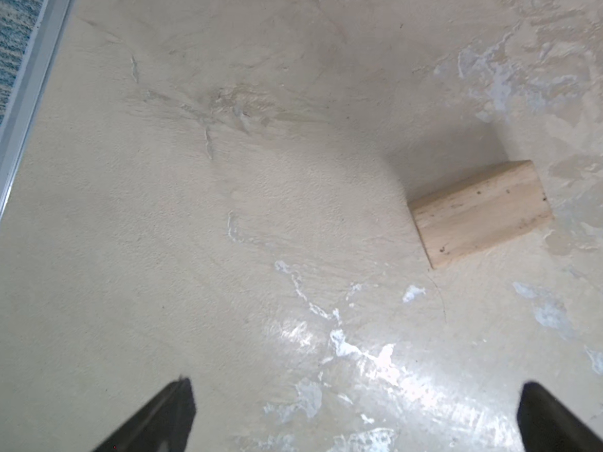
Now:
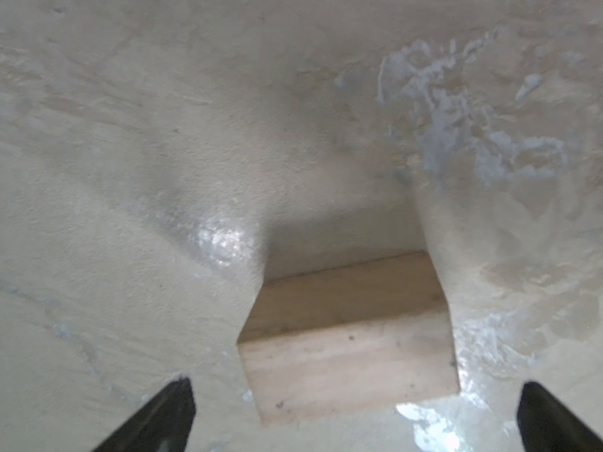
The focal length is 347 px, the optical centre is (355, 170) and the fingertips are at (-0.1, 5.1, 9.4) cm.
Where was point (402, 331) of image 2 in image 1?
[508, 182]
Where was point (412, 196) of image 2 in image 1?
[492, 128]
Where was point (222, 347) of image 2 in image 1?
[384, 260]
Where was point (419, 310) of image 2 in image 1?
[515, 167]
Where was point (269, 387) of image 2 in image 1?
[434, 237]
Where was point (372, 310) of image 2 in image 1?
[487, 175]
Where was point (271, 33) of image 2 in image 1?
[396, 54]
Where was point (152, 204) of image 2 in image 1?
[336, 165]
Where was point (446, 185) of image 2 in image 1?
[512, 117]
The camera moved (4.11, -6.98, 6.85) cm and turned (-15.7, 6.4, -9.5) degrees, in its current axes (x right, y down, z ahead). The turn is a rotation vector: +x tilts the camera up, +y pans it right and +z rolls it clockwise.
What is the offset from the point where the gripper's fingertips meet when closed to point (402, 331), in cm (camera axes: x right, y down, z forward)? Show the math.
Match in image 1: (508, 182)
Lens distortion: small
Without the rotation = (508, 182) rotated by (15.7, -6.4, 9.5) degrees = (470, 109)
Shift in y = 109 − 331 = -222 px
Pixels from centre = 109 − 170 = -61 px
Depth = (focal length × move down − pixels from centre × move ahead) ÷ shift = (347 × (-6.98) − (-61) × 6.85) ÷ (-222) = (-2422.06 − (-417.85)) ÷ (-222) = -2004.21 ÷ (-222) = 9.0 cm
Right of the camera ≈ 1.2 cm
Down from the camera ≈ 3.9 cm
Offset = (right, down, depth) − fingertips = (1.2, 3.9, 9.0) − (-0.1, 5.1, 9.4) = (1.3, -1.2, -0.4) cm
If I closed now, would that point be between the fingertips? maybe
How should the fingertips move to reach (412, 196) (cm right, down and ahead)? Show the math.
Match in image 1: (492, 128)
Lens distortion: small
Without the rotation = (492, 128) rotated by (15.7, -6.4, 9.5) degrees = (469, 51)
Shift in y = 51 − 196 = -145 px
Pixels from centre = 51 − 170 = -119 px
Depth = (focal length × move down − pixels from centre × move ahead) ÷ shift = (347 × (-6.98) − (-119) × 6.85) ÷ (-145) = (-2422.06 − (-815.15)) ÷ (-145) = -1606.91 ÷ (-145) = 11.1 cm
Right of the camera = (x − centre x) × depth ÷ focal length = (412 − 355) × 11.1 ÷ 347 = 1.8 cm
Down from the camera = (y − centre y) × depth ÷ focal length = (196 − 170) × 11.1 ÷ 347 = 0.8 cm
Offset = (right, down, depth) − fingertips = (1.8, 0.8, 11.1) − (-0.1, 5.1, 9.4) = (1.9, -4.3, 1.7) cm
If I closed now, would that point be between the fingertips? no
